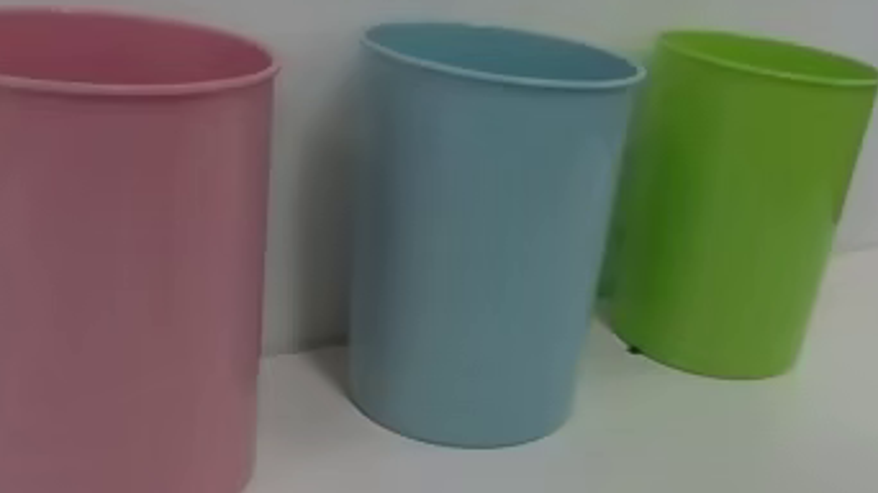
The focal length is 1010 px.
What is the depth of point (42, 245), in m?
0.411
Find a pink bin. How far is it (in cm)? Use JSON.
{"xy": [96, 240], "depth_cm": 41.5}
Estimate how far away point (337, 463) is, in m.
0.577
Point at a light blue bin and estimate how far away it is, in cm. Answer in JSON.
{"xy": [481, 193], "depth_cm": 53.8}
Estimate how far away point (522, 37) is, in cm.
64.9
